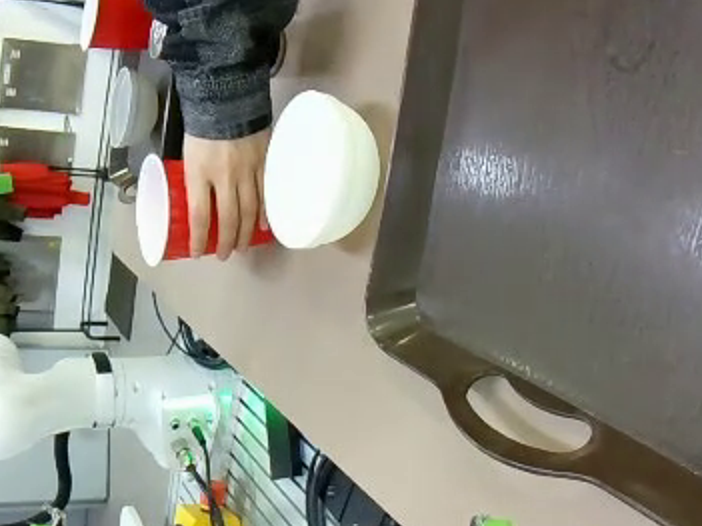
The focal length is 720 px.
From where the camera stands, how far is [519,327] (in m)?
0.387

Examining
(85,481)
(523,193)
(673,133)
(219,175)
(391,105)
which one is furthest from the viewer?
(85,481)

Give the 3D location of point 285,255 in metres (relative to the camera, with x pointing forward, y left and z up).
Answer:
(0.630, 0.057, 0.007)

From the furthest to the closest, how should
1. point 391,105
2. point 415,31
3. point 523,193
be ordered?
point 391,105, point 415,31, point 523,193

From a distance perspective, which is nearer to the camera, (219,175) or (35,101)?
(219,175)

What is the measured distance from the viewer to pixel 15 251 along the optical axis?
3978 mm

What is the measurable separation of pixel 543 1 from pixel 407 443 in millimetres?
285

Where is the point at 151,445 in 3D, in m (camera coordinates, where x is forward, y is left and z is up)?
(1.060, 0.306, -0.280)

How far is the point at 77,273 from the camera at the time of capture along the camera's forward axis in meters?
4.206

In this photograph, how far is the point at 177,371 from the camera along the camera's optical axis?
42.21 inches

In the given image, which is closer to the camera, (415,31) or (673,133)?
(673,133)

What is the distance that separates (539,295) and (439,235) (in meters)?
0.092

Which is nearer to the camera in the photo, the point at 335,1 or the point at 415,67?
the point at 415,67

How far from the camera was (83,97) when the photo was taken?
150.94 inches

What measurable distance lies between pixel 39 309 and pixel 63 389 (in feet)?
11.449

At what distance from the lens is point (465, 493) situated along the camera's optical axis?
412mm

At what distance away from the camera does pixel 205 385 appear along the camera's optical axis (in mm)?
1072

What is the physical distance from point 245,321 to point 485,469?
1.143 feet

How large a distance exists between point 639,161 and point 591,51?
0.215ft

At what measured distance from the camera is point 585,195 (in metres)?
0.352

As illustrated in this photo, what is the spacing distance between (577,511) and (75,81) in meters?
3.991

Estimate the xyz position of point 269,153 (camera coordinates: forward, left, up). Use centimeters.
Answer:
(55.6, 6.2, 8.6)

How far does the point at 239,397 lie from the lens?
1.031m
